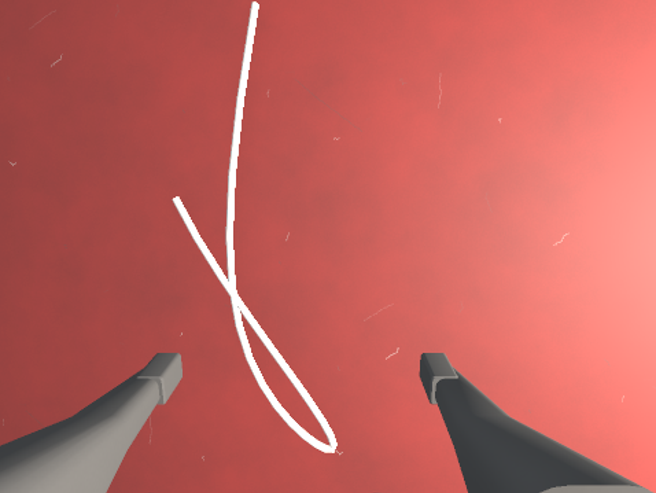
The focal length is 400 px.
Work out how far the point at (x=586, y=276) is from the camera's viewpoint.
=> 0.203 m.
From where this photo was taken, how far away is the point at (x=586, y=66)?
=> 0.198 m.
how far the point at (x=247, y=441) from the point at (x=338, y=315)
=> 0.088 m.
